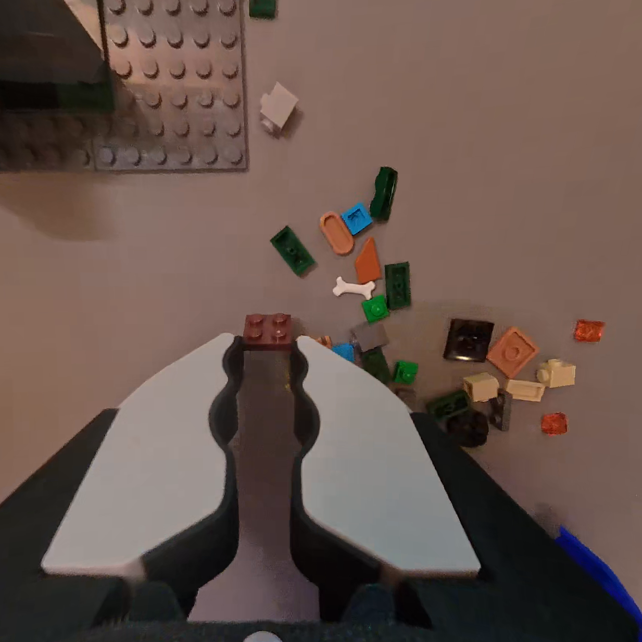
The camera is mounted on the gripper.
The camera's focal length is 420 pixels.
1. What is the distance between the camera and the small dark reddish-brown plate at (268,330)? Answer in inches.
5.6
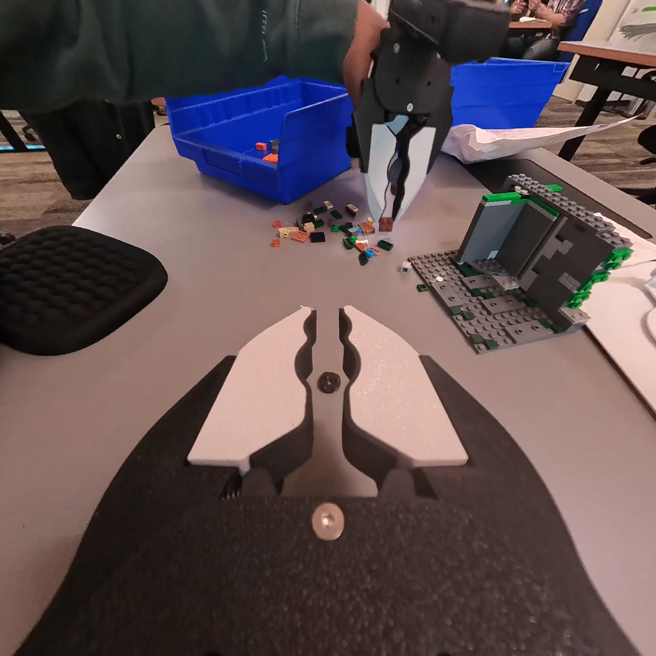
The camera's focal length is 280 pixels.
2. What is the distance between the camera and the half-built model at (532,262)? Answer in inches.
9.6
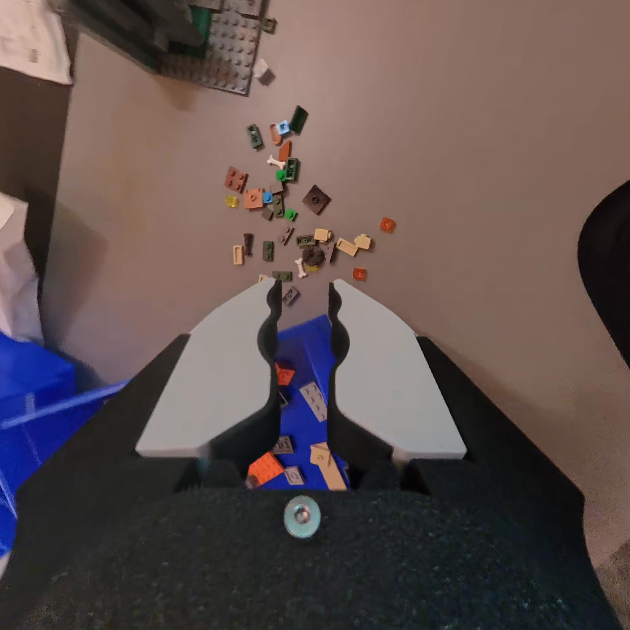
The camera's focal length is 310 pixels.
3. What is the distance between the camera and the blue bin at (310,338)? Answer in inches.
7.9
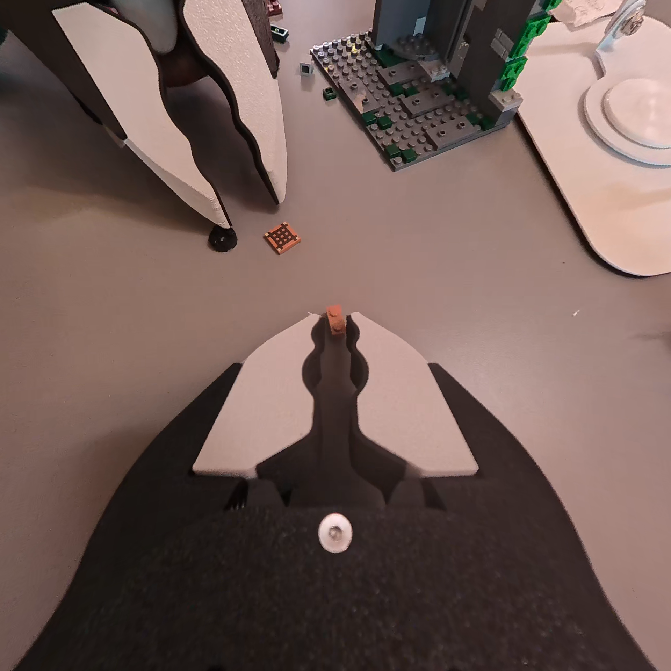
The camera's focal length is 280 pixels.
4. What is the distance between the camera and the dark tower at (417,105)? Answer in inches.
7.8
